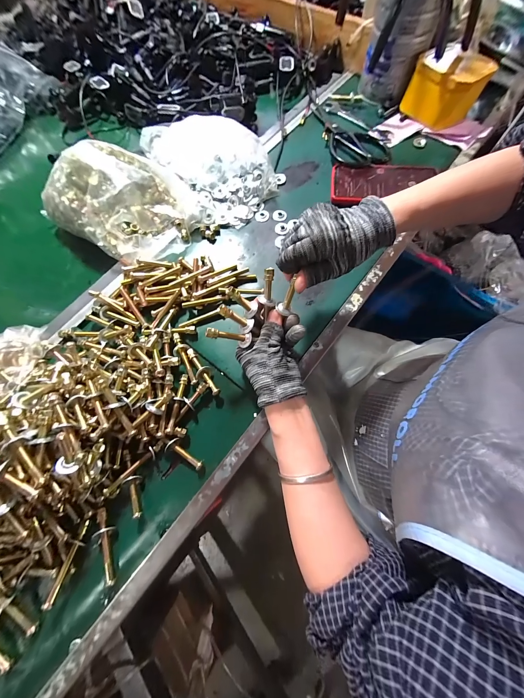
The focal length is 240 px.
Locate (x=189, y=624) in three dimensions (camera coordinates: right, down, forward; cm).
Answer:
(-21.3, 81.4, 72.3)

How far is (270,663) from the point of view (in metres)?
0.777

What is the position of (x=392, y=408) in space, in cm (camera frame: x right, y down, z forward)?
(16.9, 7.7, 31.6)

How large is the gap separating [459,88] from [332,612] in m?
0.686

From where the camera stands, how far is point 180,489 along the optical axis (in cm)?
27.8

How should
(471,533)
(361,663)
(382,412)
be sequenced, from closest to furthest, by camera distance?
(471,533)
(361,663)
(382,412)

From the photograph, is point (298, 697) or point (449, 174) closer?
point (449, 174)

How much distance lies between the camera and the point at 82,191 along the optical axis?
356mm

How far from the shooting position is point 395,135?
1.440 feet

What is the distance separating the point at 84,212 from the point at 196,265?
18.2 centimetres

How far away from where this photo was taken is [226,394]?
1.006 ft

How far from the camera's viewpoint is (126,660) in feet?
1.321

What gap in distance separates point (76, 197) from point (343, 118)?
18.78 inches

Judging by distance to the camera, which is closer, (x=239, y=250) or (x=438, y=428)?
(x=438, y=428)

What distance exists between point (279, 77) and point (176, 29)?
279 mm

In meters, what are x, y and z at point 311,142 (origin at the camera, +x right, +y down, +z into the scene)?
(0.088, -0.370, 0.437)

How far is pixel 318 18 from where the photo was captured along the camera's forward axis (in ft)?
1.563

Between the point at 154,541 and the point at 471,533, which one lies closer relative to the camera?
the point at 471,533

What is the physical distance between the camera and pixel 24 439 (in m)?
0.222

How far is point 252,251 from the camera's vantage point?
0.373m

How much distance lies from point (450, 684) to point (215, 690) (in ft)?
3.667

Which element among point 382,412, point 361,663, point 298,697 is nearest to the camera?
point 361,663

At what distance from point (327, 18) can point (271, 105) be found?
169 mm
